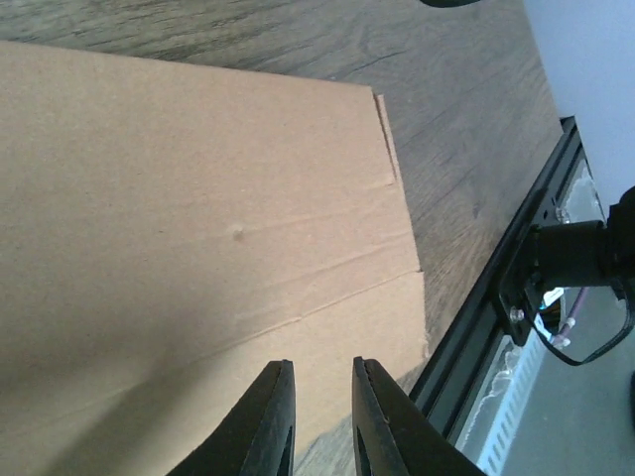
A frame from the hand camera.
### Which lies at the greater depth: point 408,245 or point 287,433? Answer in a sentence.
I think point 408,245.

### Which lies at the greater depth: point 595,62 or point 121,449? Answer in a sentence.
I think point 595,62.

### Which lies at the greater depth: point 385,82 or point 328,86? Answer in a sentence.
I think point 385,82.

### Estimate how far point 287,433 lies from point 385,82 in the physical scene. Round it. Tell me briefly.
Straight line: 0.26 meters.

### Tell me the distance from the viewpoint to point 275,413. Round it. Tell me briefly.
Around 0.07 meters.

